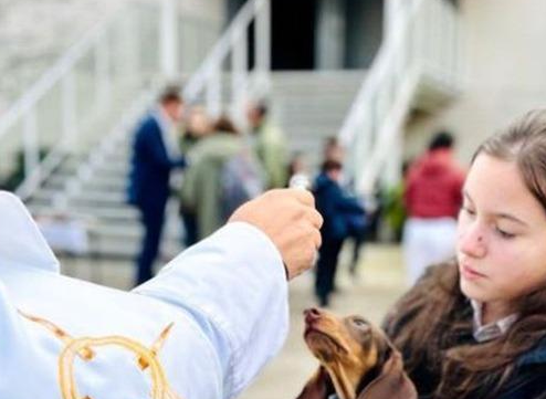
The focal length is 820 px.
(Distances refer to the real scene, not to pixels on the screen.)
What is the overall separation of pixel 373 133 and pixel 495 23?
4837 millimetres

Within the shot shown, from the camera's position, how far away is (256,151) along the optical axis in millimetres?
8126

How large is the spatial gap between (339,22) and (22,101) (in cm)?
659

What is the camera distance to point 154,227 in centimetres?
747

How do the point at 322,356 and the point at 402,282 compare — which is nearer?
the point at 322,356

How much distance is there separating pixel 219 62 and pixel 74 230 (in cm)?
519

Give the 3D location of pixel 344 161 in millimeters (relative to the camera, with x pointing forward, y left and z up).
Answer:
(9435, -816, 429)

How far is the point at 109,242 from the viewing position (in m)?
9.91

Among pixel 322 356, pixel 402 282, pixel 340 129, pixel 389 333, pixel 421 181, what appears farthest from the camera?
pixel 340 129

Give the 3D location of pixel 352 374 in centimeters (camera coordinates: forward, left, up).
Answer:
(139, -13, -30)

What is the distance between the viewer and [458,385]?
1.40 meters

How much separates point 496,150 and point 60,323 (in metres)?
0.94

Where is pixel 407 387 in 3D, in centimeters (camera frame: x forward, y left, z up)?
(137, -22, -31)

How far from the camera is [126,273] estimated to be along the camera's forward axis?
29.9ft

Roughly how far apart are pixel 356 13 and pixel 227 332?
15152mm

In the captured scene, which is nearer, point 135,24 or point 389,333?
point 389,333

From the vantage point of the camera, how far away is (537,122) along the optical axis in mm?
1472

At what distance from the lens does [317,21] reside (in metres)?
15.4

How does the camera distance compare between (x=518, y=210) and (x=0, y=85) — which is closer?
(x=518, y=210)

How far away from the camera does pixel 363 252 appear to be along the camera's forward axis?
11806 mm

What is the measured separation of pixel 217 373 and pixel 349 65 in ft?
49.1

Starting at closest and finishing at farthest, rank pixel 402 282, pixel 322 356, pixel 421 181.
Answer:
pixel 322 356 < pixel 421 181 < pixel 402 282

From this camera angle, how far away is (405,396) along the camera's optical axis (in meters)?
1.36
